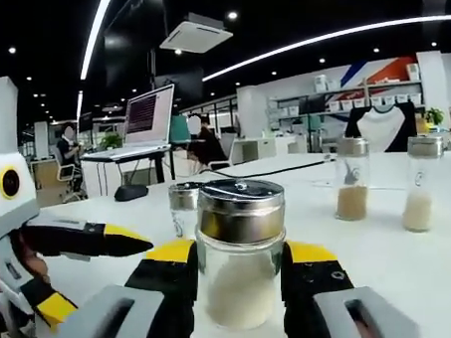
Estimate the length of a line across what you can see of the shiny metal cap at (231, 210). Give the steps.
Real size ≈ 4.1 cm
Endpoints: (198, 209), (283, 213)
Size in pixels = √((283 - 198)² + (213 - 209)²) = 85 px
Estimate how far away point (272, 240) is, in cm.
9.1
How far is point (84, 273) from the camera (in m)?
0.159
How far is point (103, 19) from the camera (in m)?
1.871
